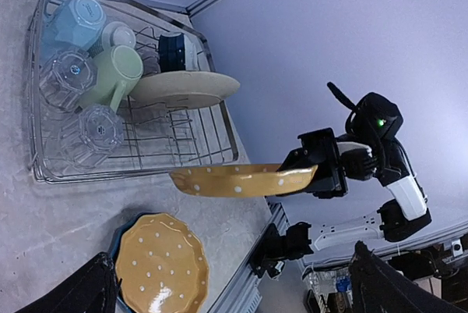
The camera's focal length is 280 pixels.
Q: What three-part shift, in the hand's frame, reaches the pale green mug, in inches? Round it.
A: 6 in left, 1 in up and 11 in forward, gripper frame.
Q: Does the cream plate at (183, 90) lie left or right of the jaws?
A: Left, no doubt.
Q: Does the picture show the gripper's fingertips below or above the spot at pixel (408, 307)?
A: The gripper's fingertips appear above the spot at pixel (408, 307) in the picture.
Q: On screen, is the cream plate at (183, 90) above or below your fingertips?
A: The cream plate at (183, 90) appears above the fingertips in the image.
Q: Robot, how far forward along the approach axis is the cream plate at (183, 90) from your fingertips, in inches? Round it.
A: 13 in or so.
